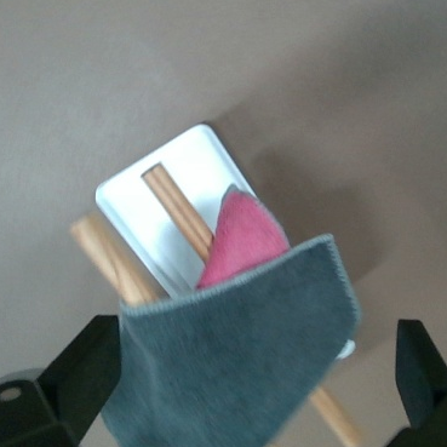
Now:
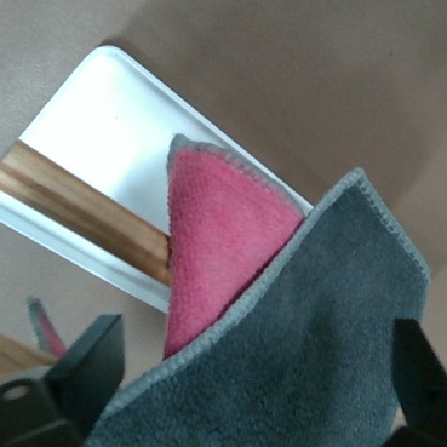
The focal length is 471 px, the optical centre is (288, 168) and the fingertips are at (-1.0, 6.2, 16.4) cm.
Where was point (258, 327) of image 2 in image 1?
[247, 294]
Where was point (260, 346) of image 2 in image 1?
[245, 304]
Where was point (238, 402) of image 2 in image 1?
[224, 328]
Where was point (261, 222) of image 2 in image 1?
[264, 241]
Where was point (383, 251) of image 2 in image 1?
[332, 289]
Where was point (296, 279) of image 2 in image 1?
[274, 281]
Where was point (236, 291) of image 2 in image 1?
[240, 269]
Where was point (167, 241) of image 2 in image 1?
[214, 237]
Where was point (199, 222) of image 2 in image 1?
[232, 228]
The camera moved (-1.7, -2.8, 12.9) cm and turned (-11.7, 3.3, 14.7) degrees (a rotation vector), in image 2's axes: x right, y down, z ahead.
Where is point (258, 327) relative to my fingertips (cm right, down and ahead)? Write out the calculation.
In image 1: (247, 294)
Lens distortion: small
Corrected for the turn = (247, 294) rotated by (11.7, -3.3, -14.7) degrees = (242, 206)
Disparity in y = 206 - 327 = -121 px
Pixels from centre = 206 - 168 = 38 px
Depth = (focal length · move down - pixels from centre · move ahead) / disparity = (471 · (-2.8) - 38 · 12.9) / (-121) = (-1318.8 - 490.2) / (-121) = -1809 / (-121) = 15.0 cm
Right of the camera = (x - centre x) · depth / focal length = (258 - 288) · 15.0 / 471 = -1.0 cm
Down from the camera = (y - centre y) · depth / focal length = (327 - 168) · 15.0 / 471 = 5.1 cm
Offset = (right, down, depth) - fingertips = (-1.0, 5.1, 15.0) - (-1.0, 6.2, 16.4) = (0.0, -1.1, -1.4) cm
Between the fingers? maybe
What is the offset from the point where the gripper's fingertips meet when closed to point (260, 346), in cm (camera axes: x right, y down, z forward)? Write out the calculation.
In image 1: (245, 304)
Lens distortion: small
Corrected for the turn = (245, 304) rotated by (11.7, -3.3, -14.7) degrees = (243, 215)
Disparity in y = 215 - 346 = -131 px
Pixels from centre = 215 - 168 = 47 px
Depth = (focal length · move down - pixels from centre · move ahead) / disparity = (471 · (-2.8) - 47 · 12.9) / (-131) = (-1318.8 - 606.3) / (-131) = -1925.1 / (-131) = 14.7 cm
Right of the camera = (x - centre x) · depth / focal length = (260 - 288) · 14.7 / 471 = -0.9 cm
Down from the camera = (y - centre y) · depth / focal length = (346 - 168) · 14.7 / 471 = 5.6 cm
Offset = (right, down, depth) - fingertips = (-0.9, 5.6, 14.7) - (-1.0, 6.2, 16.4) = (0.1, -0.6, -1.7) cm
Between the fingers? yes
